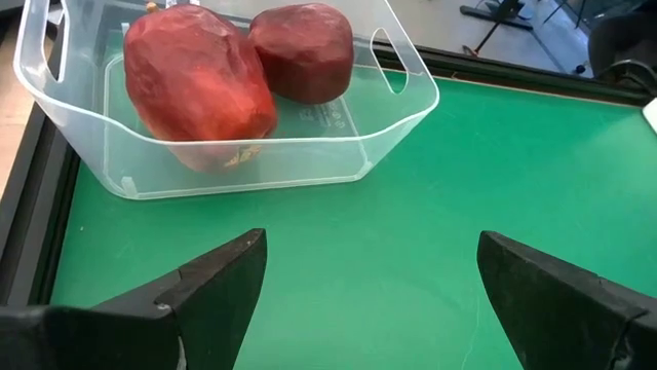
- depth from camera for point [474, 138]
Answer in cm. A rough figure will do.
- 33 cm, roughly.
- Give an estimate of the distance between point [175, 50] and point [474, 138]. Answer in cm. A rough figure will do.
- That's roughly 27 cm.
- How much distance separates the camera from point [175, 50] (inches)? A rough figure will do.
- I'd say 6 in.
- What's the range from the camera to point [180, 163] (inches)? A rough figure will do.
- About 7 in from the camera.
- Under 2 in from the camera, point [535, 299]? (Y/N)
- N
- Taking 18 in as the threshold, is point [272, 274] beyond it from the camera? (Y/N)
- N
